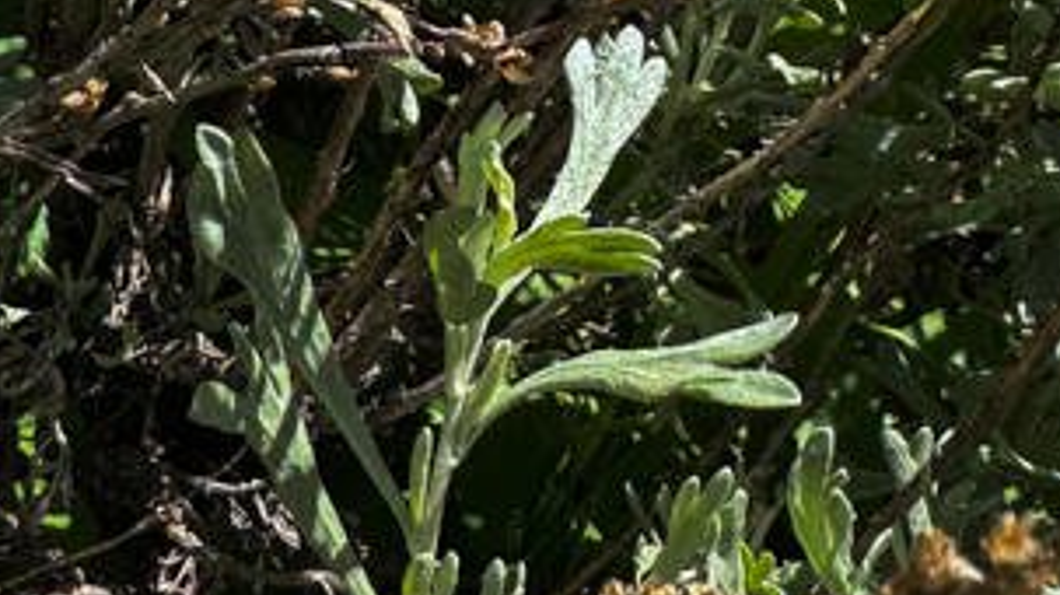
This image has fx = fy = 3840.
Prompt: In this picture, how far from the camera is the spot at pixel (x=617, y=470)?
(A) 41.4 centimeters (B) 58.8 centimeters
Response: A

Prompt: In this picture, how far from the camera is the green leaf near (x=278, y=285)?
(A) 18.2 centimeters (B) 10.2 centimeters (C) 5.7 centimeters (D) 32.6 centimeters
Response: D

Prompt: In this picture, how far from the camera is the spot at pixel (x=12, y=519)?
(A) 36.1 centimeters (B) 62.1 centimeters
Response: A

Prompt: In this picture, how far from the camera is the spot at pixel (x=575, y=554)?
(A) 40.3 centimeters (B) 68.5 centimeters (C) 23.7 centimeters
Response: A

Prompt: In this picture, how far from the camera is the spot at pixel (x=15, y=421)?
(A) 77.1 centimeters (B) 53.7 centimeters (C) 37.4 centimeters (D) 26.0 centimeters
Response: C

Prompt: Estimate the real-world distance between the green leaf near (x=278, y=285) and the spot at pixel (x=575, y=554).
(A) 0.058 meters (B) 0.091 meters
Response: B

